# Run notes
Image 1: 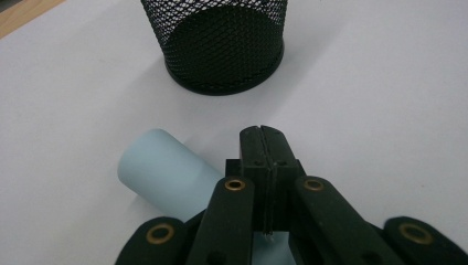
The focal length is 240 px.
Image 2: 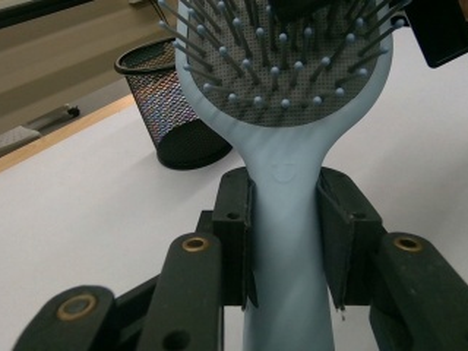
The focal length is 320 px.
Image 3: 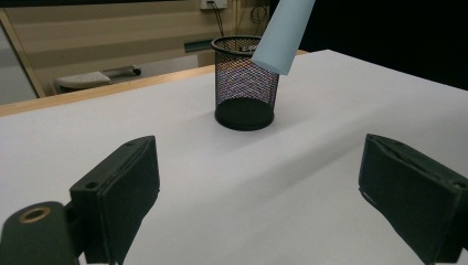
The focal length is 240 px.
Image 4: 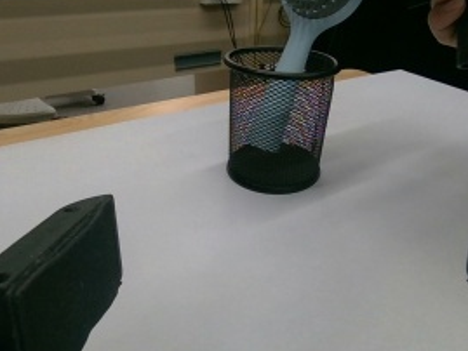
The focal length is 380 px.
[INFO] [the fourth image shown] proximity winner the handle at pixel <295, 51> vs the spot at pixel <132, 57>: the handle at pixel <295, 51>
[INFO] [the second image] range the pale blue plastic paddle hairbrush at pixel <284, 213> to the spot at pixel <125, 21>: 60 inches
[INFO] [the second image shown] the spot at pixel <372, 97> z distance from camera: 3 inches
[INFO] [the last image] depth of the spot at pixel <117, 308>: 8 inches
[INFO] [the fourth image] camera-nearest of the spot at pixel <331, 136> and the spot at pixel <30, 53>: the spot at pixel <331, 136>
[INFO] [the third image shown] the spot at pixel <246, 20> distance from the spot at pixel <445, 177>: 67 inches
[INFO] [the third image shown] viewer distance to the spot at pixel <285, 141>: 12 inches
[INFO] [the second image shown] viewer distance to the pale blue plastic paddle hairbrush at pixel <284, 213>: 3 inches
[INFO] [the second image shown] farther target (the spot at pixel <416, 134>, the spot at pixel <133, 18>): the spot at pixel <133, 18>
